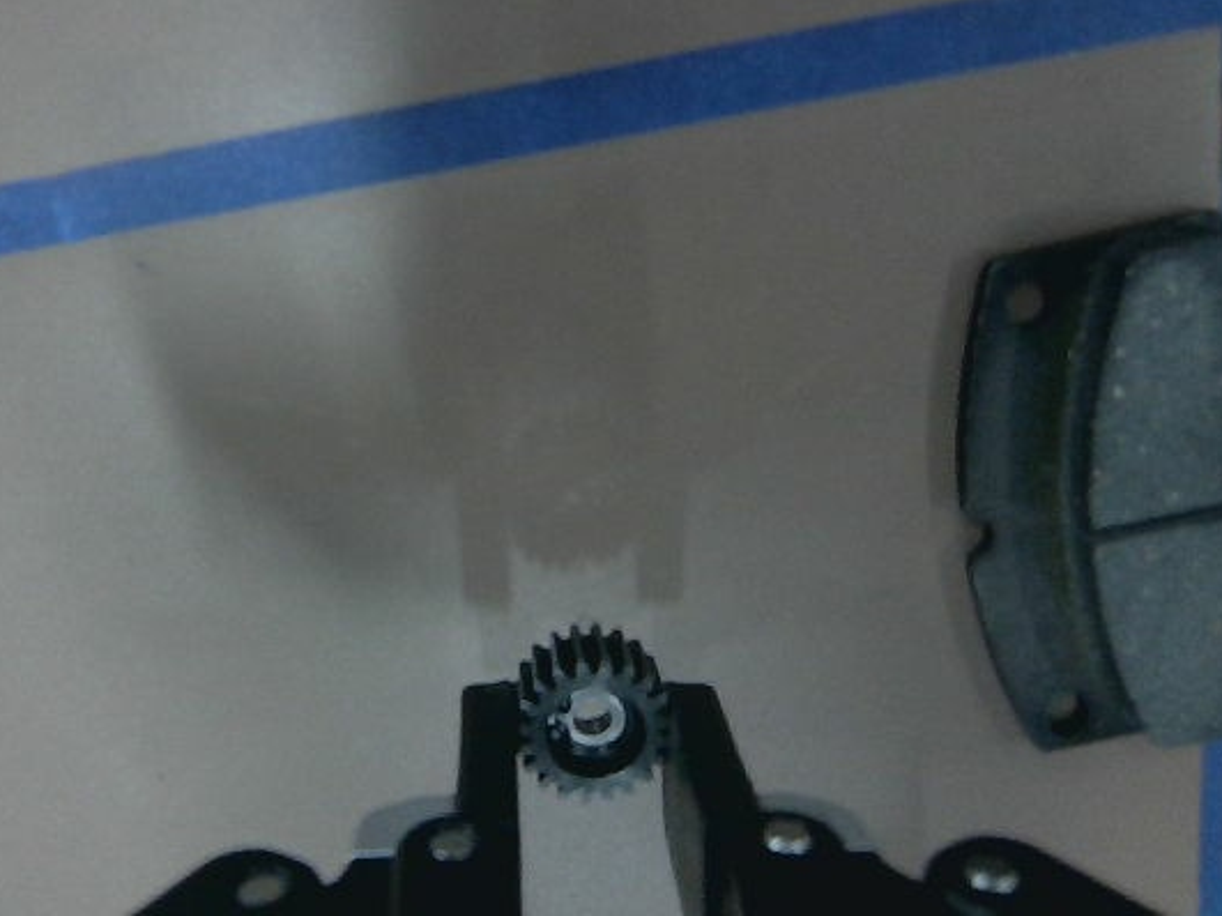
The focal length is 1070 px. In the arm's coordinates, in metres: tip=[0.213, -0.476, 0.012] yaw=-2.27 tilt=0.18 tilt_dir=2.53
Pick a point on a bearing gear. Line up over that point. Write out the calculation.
Bearing gear: pixel (592, 726)
Spot straight below the gripper: (588, 750)
Error right in the image: about -0.001 m
Error up in the image: about 0.010 m
Image right, in the arm's axes = (cos(yaw), sin(yaw)) = (cos(-2.27), sin(-2.27)) = (-0.644, -0.765)
Image up, in the arm's axes = (-sin(yaw), cos(yaw)) = (0.765, -0.644)
Move = error right * image right + error up * image up = -0.001 * (-0.644, -0.765) + 0.010 * (0.765, -0.644) = (0.008, -0.006) m
Goal = tip + move = (0.213, -0.476) + (0.008, -0.006) = (0.221, -0.482) m
Length of the move = sqrt(0.008^2 + (-0.006)^2) = 0.010 m
Lined up before the move (within 0.02 m)? 0.010 < 0.02, so yes
